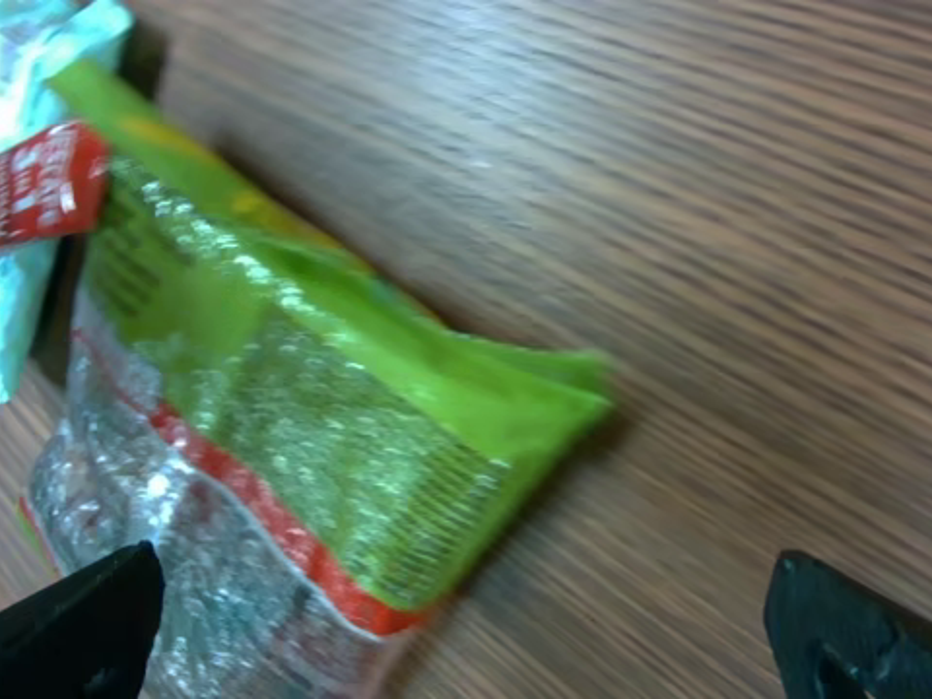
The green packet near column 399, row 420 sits 32 mm from the gripper's fingertips.
